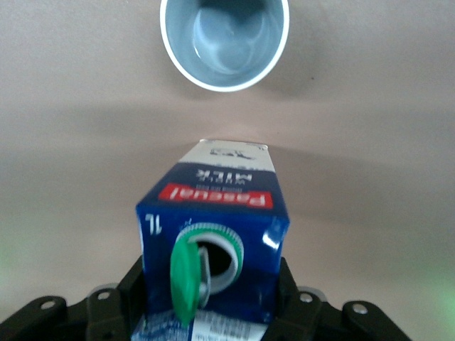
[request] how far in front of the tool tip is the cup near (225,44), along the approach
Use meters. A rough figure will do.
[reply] 0.11m along the approach axis.
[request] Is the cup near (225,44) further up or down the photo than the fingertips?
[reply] The cup near (225,44) is further up in the photo.
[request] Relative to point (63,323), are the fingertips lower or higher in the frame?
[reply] In the frame, the fingertips appear higher than point (63,323).
